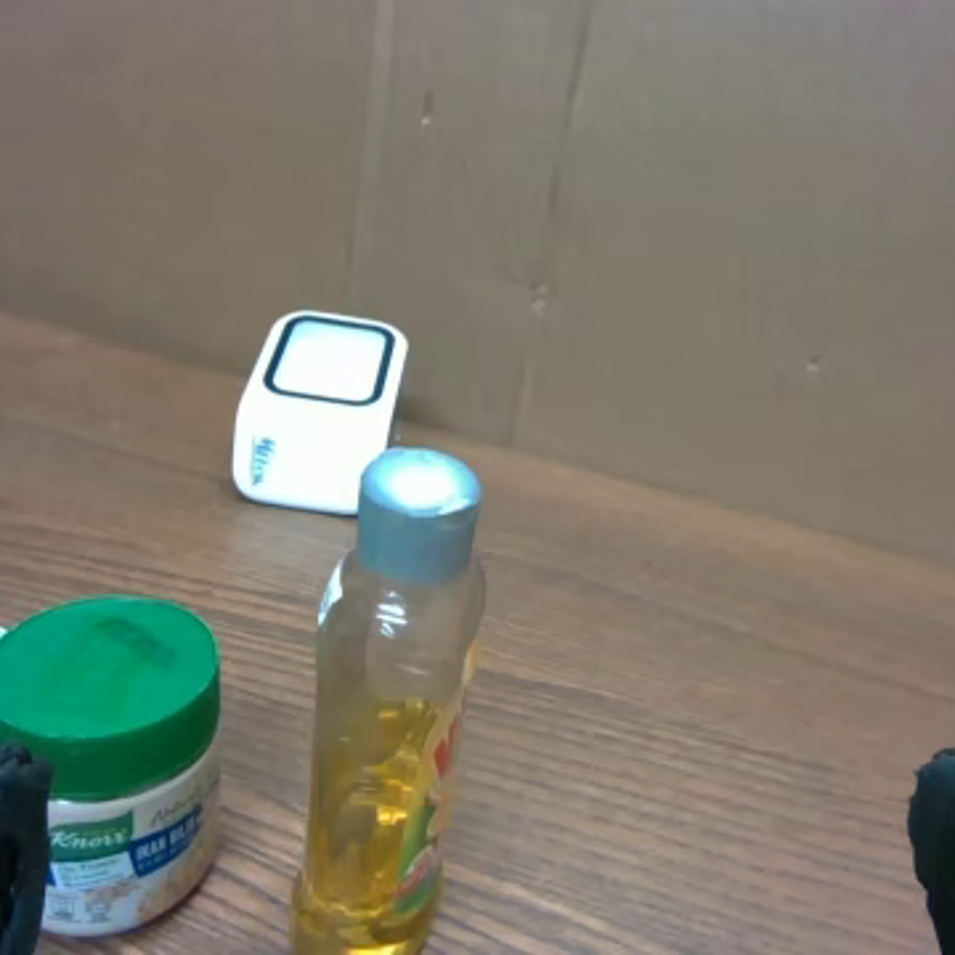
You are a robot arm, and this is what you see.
**Question:** gripper to the jar: go left or go right?
**Answer:** left

**Question:** What is the distance that the fingertips are from the bottle at pixel (407, 592)?
**Answer:** 4.9 inches

**Question:** From the tips of the fingers, how far forward along the approach axis is the jar?
**Answer:** 5.0 inches

